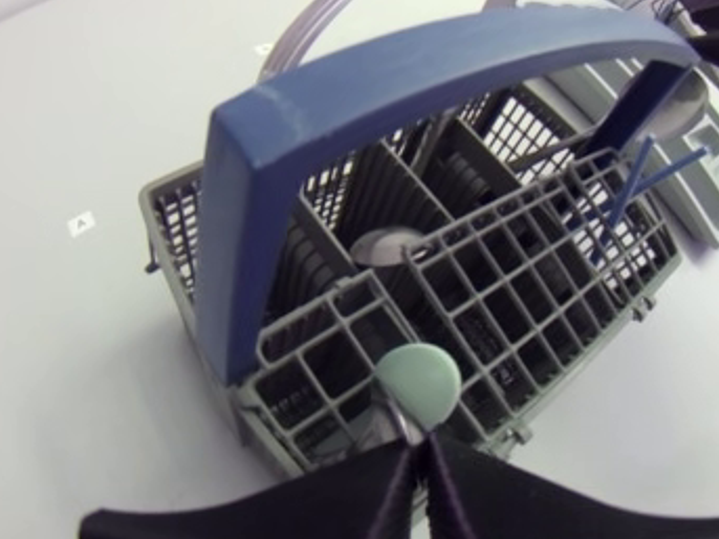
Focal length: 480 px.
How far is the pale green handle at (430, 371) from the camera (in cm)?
11.8
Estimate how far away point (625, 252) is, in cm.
20.7
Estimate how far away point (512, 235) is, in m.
0.179
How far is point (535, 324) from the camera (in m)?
0.176
